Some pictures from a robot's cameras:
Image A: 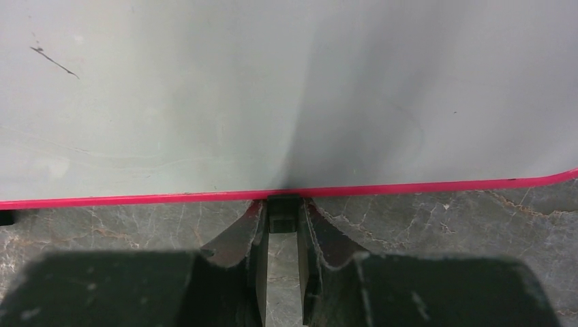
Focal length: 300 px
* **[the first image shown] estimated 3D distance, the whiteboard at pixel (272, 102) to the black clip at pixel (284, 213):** 2.0 in
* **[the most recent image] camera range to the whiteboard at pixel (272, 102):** 5.3 in
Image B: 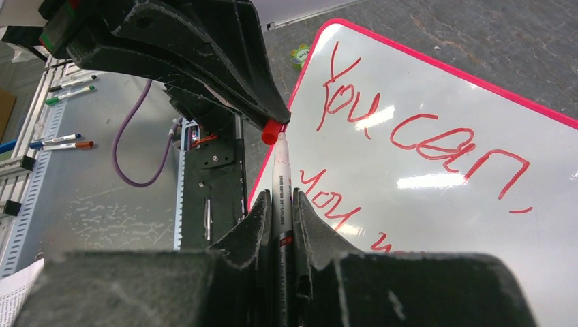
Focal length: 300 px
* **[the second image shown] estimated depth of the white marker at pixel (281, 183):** 5.8 in
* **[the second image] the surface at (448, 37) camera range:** 21.1 in
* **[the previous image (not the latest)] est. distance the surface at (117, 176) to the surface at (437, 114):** 6.2 in
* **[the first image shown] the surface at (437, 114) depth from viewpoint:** 5.3 in
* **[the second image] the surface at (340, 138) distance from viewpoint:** 13.4 in
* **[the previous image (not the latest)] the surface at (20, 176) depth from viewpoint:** 5.9 in
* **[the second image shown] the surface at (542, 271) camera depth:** 9.3 in
